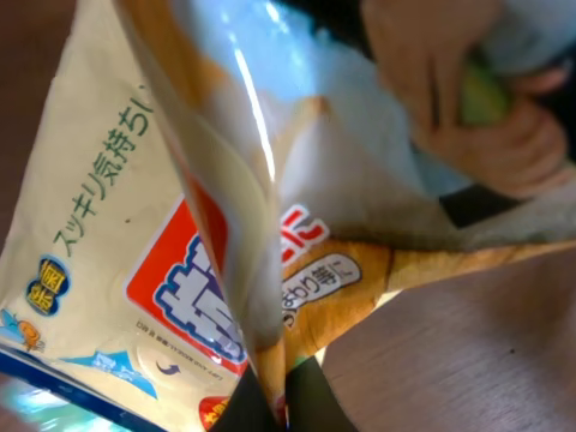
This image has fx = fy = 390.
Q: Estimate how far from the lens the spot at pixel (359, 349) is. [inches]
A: 9.1 in
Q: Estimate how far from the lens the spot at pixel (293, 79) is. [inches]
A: 7.1 in
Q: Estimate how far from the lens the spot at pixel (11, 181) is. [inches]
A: 7.0 in
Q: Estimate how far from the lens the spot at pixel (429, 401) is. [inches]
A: 9.8 in
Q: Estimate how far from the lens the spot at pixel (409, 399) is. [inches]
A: 9.7 in
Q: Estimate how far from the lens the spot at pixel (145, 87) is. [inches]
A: 6.4 in
